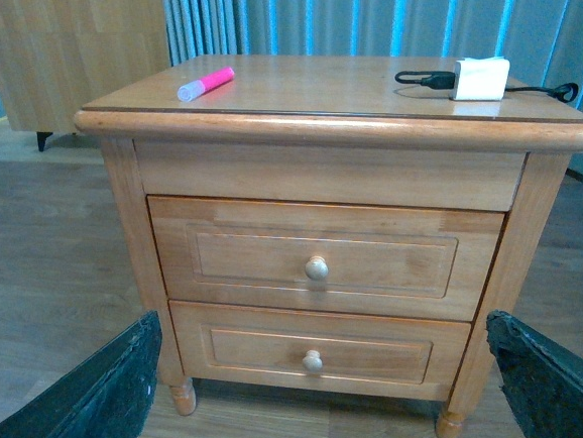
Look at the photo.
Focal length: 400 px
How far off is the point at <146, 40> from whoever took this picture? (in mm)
about 1397 mm

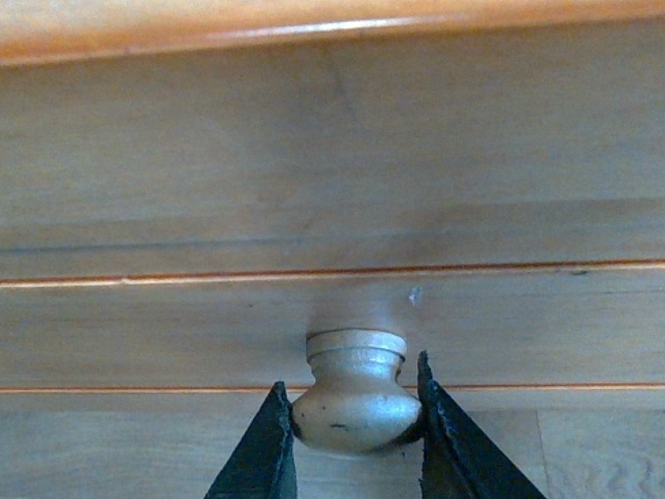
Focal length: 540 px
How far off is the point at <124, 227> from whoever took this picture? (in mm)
about 61 mm

